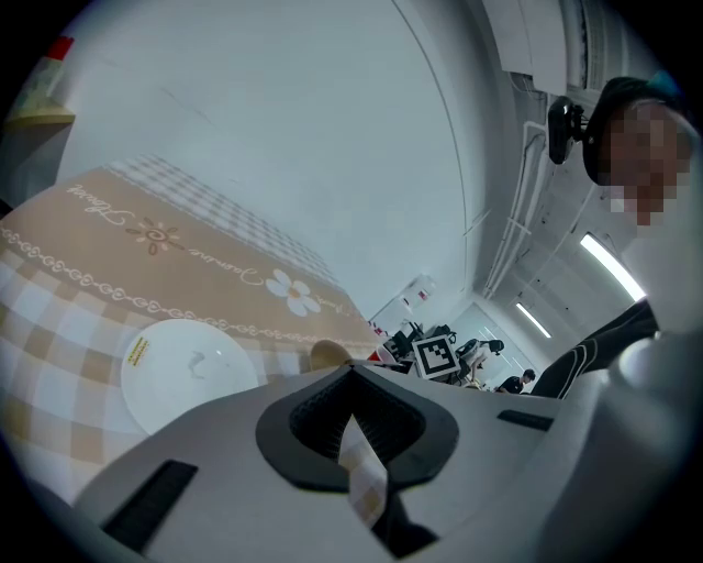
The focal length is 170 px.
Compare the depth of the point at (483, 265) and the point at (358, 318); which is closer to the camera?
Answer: the point at (358, 318)
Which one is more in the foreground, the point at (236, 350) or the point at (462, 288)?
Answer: the point at (236, 350)
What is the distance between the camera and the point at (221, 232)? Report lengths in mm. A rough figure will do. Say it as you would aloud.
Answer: three hundred eighty-four millimetres
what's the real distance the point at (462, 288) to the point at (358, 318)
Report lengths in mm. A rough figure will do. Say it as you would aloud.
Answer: three thousand seven hundred twenty-two millimetres
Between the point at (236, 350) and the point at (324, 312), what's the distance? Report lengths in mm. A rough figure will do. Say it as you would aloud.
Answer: three hundred twenty-four millimetres
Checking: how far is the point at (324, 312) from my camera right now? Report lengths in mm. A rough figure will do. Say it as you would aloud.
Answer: five hundred ten millimetres
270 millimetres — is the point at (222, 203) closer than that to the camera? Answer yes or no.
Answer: no
